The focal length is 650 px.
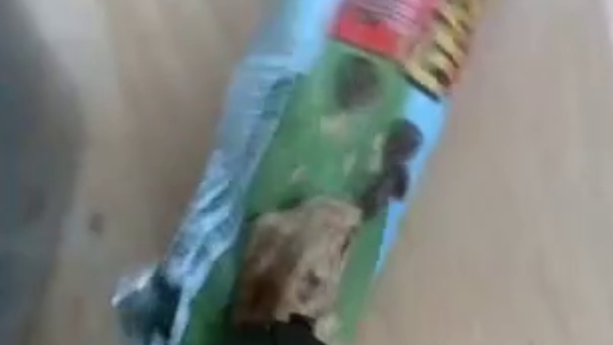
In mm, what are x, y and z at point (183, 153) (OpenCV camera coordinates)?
(-24, -4, 122)

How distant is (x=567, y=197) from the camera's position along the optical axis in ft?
0.44

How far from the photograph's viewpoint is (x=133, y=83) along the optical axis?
0.12 meters

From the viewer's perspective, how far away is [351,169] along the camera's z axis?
0.11 metres

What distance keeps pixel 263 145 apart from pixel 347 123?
1.5 centimetres

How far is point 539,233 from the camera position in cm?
13.4

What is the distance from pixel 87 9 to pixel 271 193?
5.1cm

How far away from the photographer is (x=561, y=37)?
13.5 centimetres

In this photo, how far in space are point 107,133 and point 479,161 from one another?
7.2cm

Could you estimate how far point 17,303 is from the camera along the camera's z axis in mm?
117

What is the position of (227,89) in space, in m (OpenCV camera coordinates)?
(-0.015, -0.015, 0.122)

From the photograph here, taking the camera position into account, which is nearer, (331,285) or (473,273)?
(331,285)

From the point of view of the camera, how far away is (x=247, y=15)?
0.12 meters

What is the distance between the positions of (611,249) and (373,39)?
0.214ft

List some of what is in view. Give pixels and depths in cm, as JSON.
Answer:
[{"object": "green-wrapped granola bar", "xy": [327, 161], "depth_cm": 11.1}]

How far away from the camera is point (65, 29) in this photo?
0.12 metres

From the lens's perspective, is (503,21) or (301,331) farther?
(503,21)
